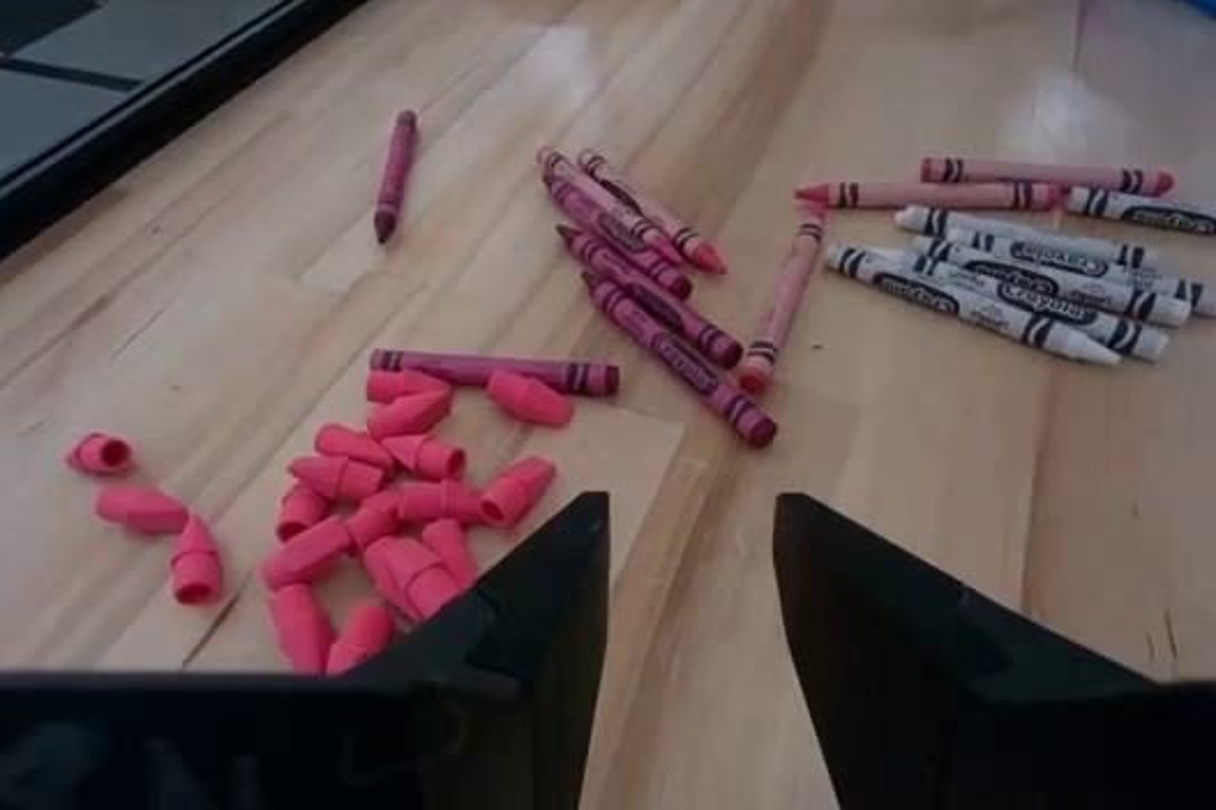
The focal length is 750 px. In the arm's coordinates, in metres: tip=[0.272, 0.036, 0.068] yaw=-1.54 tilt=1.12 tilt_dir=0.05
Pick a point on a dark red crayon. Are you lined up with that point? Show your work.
Dark red crayon: at (658, 340)
Spot straight below the gripper: (696, 727)
Error right in the image ≈ -0.005 m
Error up in the image ≈ 0.113 m
Image right, in the arm's axes = (cos(yaw), sin(yaw)) = (cos(-1.54), sin(-1.54)) = (0.031, -1.000)
Image up, in the arm's axes = (-sin(yaw), cos(yaw)) = (1.000, 0.031)
Move = error right × image right + error up × image up = -0.005 × (0.031, -1.000) + 0.113 × (1.000, 0.031) = (0.113, 0.009) m
Target = tip + move = (0.272, 0.036) + (0.113, 0.009) = (0.385, 0.045) m
Distance to move = √(0.113² + 0.009²) = 0.113 m
Lined up (within 0.02 m)? 0.113 ≥ 0.02, so no
